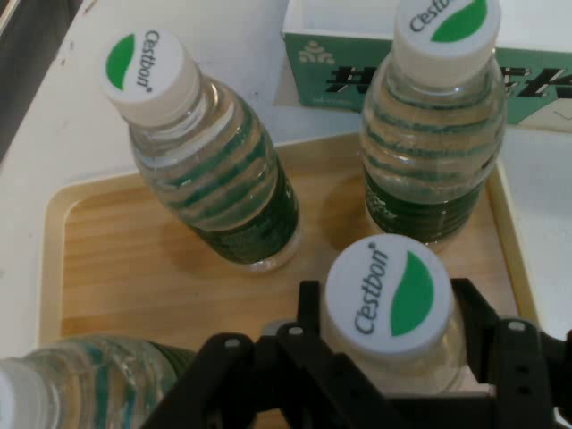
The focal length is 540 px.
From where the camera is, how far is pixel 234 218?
0.844 ft

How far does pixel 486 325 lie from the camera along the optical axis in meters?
0.147

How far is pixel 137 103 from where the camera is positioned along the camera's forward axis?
0.183m

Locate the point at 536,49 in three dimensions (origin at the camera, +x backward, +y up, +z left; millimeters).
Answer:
(-282, 85, -129)

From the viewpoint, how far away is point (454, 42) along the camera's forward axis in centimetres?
16.5

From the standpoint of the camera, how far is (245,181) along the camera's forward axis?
0.787ft

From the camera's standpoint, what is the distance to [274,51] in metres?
0.413

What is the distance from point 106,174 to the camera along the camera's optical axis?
1.336ft

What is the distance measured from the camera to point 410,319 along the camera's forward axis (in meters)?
0.147

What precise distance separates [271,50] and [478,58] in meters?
0.266

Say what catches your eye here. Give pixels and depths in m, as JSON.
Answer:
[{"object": "tray", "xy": [135, 259], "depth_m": 0.376}, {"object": "box", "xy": [340, 63], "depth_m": 0.332}, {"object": "gripped bottle", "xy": [389, 299], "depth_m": 0.151}]

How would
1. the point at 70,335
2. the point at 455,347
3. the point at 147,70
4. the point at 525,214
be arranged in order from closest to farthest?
the point at 455,347
the point at 147,70
the point at 525,214
the point at 70,335

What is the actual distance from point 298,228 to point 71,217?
0.174 meters

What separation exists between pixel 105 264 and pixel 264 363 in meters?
0.274

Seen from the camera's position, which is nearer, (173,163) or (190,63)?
(190,63)

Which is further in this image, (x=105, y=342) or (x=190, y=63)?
(x=105, y=342)

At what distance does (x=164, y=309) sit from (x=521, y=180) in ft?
0.801

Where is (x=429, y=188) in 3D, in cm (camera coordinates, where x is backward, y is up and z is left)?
(-23.4, 1.1, -6.2)
